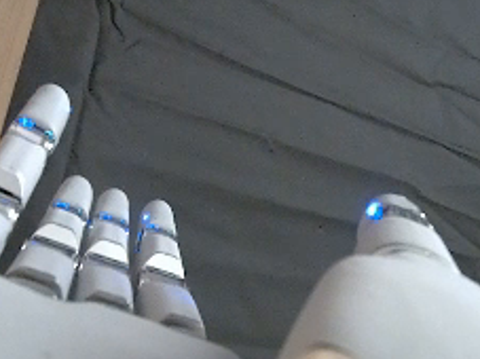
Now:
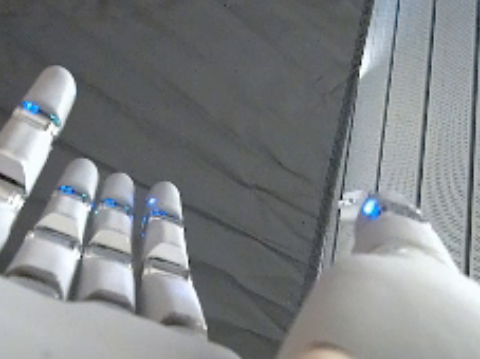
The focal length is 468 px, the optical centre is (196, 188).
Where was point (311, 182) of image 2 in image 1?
out of view
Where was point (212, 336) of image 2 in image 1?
hidden
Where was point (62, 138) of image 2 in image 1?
[222, 52]
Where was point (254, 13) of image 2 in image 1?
out of view
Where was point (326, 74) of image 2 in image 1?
out of view
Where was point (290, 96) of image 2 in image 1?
out of view
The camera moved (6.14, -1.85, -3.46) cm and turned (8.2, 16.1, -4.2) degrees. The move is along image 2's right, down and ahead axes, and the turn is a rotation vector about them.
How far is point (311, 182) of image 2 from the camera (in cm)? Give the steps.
Match in image 1: out of view, so can't triangulate
Estimated depth ≈ 103.3 cm
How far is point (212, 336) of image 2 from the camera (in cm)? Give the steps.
Match in image 1: hidden, so can't triangulate
Estimated depth ≈ 85.6 cm
